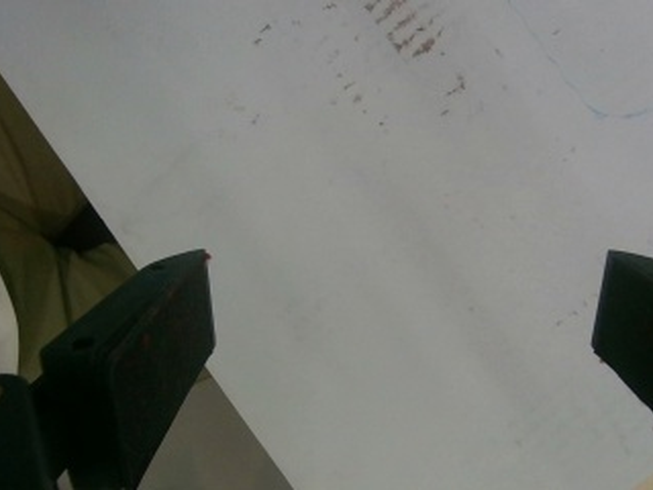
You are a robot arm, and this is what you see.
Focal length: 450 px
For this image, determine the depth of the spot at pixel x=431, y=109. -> 11.0 inches
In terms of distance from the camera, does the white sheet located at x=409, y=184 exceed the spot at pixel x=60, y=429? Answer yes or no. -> yes
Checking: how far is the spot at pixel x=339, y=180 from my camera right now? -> 11.3 inches
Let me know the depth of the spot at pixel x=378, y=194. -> 11.2 inches
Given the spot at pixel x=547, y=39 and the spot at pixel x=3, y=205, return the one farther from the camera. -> the spot at pixel x=3, y=205
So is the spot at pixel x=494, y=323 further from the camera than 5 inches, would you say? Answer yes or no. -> yes
